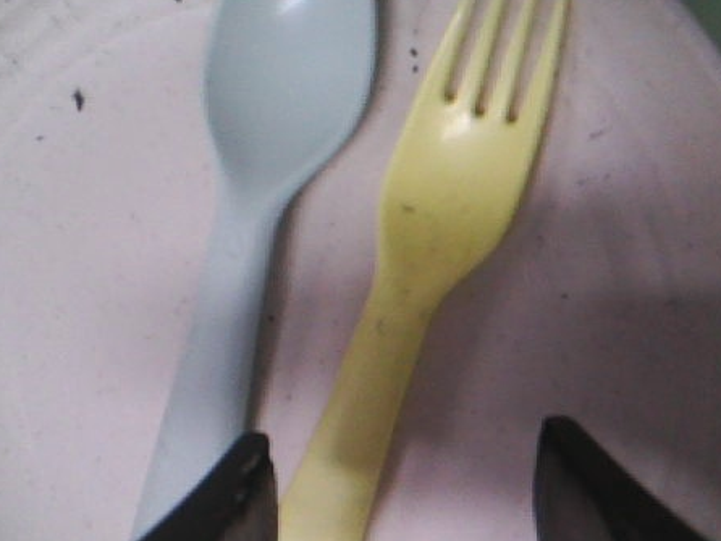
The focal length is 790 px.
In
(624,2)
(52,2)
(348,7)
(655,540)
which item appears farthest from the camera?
(52,2)

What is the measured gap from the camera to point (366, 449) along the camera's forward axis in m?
0.15

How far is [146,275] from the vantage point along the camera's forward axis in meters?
0.16

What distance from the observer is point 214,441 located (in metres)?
0.15

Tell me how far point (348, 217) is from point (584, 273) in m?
0.04

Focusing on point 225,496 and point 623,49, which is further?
point 623,49

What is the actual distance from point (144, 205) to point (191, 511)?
0.09m

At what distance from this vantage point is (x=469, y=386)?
0.15 meters

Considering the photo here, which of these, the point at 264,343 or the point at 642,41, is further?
the point at 264,343

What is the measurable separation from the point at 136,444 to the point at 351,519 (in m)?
0.05

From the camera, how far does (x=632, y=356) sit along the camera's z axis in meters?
0.14

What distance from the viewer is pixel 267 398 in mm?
158

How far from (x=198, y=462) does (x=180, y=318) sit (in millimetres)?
29

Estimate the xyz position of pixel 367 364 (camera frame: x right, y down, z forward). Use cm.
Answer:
(0.1, 1.7, 14.8)

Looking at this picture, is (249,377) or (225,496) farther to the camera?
(249,377)

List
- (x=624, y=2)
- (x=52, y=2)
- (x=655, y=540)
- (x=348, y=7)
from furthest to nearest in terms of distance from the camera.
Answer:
1. (x=52, y=2)
2. (x=348, y=7)
3. (x=624, y=2)
4. (x=655, y=540)

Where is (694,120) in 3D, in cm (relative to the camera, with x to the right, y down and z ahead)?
(5.1, -2.3, 12.0)

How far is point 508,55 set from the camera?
138 mm

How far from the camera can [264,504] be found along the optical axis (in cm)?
10.0

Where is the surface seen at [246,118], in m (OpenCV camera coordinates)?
(-0.021, -0.028, 0.149)

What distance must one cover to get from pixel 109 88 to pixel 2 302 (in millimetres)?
51

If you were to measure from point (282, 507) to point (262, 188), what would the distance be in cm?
6.2

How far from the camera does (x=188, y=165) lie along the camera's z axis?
0.527 feet
